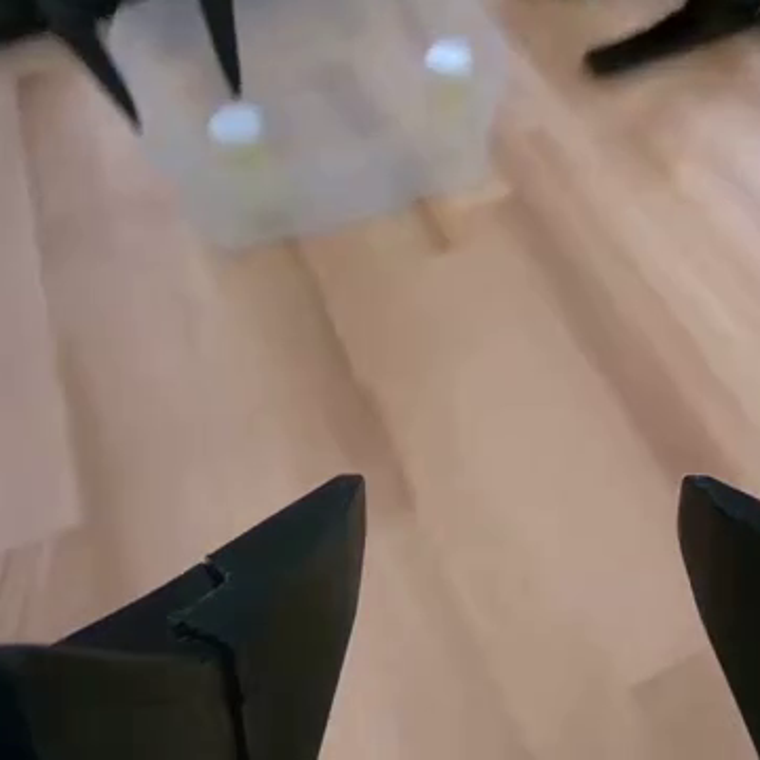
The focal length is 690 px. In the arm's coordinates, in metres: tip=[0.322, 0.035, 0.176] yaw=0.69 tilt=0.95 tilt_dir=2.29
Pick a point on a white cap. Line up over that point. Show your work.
White cap: pixel (239, 119)
Going straight down, the gripper lands at: (512, 704)
Offset right in the picture ≈ -0.135 m
Offset up in the picture ≈ 0.271 m
Picture right, in the arm's axes = (cos(yaw), sin(yaw)) = (cos(0.69), sin(0.69)) = (0.771, 0.637)
Picture up, in the arm's axes = (-sin(yaw), cos(yaw)) = (-0.637, 0.771)
Move = offset right × picture right + offset up × picture up = -0.135 × (0.771, 0.637) + 0.271 × (-0.637, 0.771) = (-0.277, 0.123) m
Target = tip + move = (0.322, 0.035) + (-0.277, 0.123) = (0.045, 0.158) m
Length of the move = √((-0.277)² + 0.123²) = 0.303 m
Lined up before the move (within 0.02 m)? 0.303 ≥ 0.02, so no
